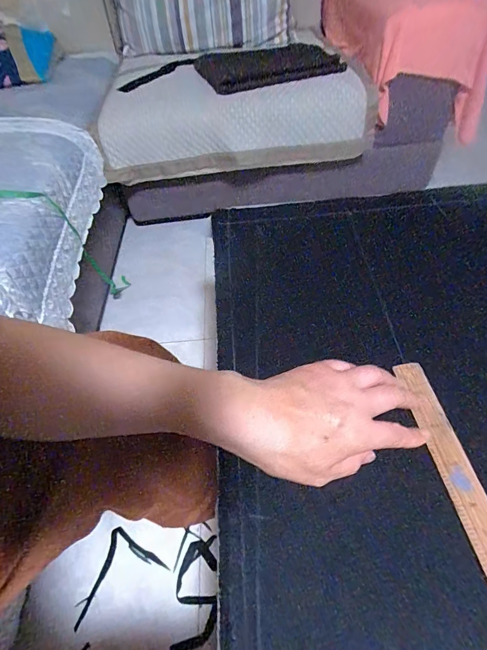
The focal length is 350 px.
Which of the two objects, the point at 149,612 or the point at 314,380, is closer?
the point at 314,380

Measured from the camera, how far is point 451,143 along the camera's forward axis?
42.54 inches

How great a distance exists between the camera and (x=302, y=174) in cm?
108.9

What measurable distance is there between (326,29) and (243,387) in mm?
1573

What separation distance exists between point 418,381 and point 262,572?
23.0cm

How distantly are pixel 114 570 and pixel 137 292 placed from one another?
0.70 metres

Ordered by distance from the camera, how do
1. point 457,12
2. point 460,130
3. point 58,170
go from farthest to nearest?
1. point 460,130
2. point 457,12
3. point 58,170

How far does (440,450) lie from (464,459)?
0.02 meters

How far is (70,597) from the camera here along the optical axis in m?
0.62

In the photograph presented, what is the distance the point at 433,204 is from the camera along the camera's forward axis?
0.55 meters

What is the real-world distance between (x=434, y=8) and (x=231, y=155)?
58.1cm

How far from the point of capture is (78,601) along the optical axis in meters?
0.62

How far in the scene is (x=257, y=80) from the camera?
941 millimetres

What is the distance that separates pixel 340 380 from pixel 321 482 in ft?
0.27

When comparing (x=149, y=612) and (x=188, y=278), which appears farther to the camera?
(x=188, y=278)

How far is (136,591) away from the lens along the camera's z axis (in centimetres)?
62.7

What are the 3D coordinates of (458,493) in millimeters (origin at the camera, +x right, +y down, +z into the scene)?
(178, 139, 294)

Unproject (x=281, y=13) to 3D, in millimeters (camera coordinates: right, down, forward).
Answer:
(126, -1034, 1181)

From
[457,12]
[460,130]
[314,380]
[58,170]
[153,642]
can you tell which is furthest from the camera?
[460,130]

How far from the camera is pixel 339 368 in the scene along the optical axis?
0.31 m

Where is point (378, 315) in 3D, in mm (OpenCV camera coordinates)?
(227, -16, 594)

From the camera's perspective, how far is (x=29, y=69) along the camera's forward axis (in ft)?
3.43
